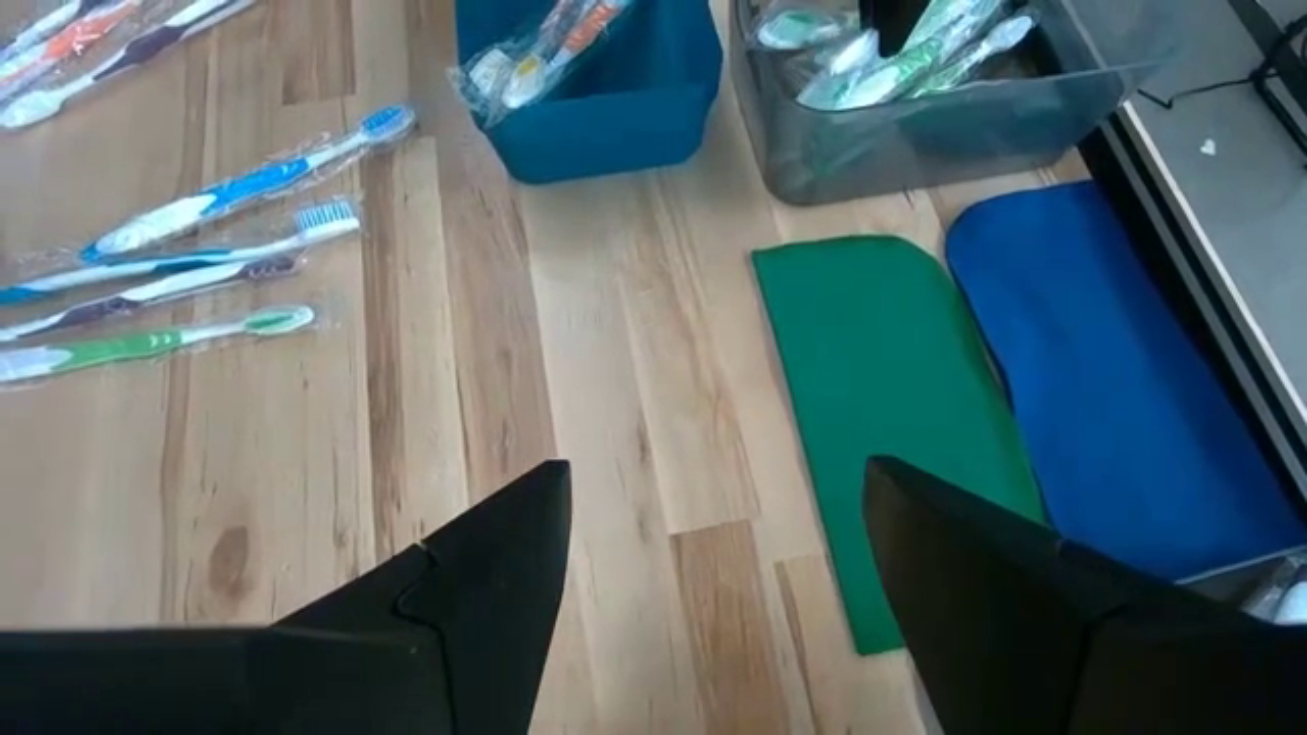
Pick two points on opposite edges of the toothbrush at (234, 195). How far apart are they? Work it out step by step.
Physical size ≈ 18.5 cm
Endpoints: (86, 261), (415, 116)
Size in pixels = √((415 - 86)² + (261 - 116)²) = 360 px
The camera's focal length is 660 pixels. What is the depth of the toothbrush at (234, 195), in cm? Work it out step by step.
Distance from the camera = focal length × physical size / size in pixels = 660 × 18.5 / 360 = 33.9 cm
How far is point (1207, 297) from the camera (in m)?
0.323
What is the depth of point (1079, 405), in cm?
31.8
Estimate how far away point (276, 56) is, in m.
0.404
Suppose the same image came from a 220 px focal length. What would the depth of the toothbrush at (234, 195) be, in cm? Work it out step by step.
Distance from the camera = focal length × physical size / size in pixels = 220 × 18.5 / 360 = 11.3 cm
